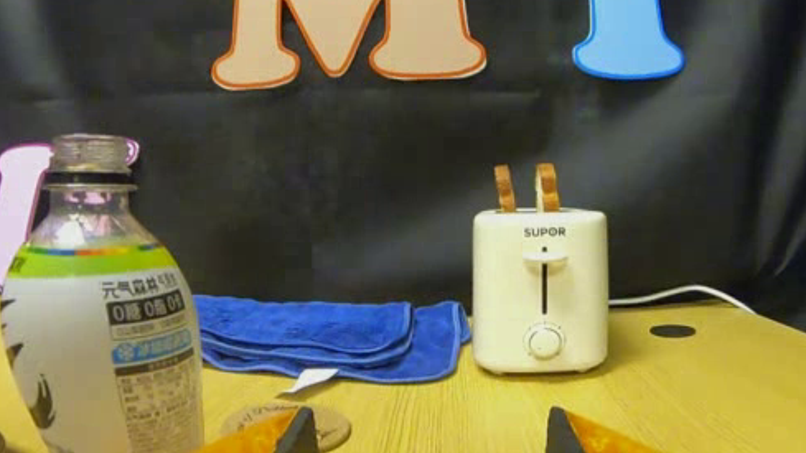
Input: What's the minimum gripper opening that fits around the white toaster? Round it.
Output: About 0.12 m
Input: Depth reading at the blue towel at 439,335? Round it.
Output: About 0.59 m
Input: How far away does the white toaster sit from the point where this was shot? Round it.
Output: About 0.46 m
